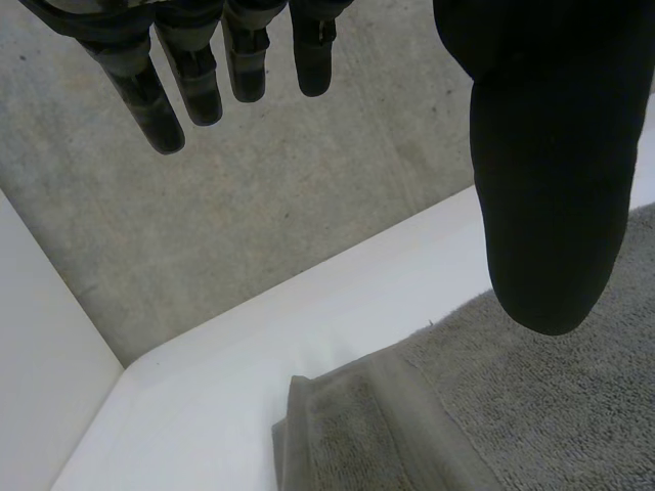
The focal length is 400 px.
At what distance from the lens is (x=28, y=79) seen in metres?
0.569

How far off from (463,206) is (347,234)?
198mm

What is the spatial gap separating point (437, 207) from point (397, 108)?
0.181 meters

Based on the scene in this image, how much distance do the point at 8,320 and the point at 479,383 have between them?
0.523 meters

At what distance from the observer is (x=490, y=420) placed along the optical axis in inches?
8.75

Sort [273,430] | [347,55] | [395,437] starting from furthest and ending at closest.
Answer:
[347,55] > [273,430] > [395,437]

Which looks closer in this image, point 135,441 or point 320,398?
point 320,398

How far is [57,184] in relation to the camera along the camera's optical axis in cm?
60.3

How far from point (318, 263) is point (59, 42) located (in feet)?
1.655

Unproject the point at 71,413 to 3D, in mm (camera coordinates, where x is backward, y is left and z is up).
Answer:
(-491, 317, -204)

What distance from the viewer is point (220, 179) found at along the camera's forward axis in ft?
2.121

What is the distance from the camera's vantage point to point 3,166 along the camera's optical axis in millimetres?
585

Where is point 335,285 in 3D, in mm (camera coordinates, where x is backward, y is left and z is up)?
(-562, -9, -52)

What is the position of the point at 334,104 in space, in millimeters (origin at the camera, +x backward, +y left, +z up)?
(-657, -9, 236)

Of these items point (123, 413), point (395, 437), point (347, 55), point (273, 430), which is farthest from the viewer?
point (347, 55)

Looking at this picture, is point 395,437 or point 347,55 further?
point 347,55

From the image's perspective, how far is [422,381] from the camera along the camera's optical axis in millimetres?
274

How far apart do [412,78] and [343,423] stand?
1.918 ft

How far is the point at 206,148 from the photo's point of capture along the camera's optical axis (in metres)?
0.633

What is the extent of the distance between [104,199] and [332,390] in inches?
19.67

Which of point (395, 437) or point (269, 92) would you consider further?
point (269, 92)

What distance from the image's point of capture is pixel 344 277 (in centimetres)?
57.7

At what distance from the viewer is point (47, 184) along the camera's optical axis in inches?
23.64
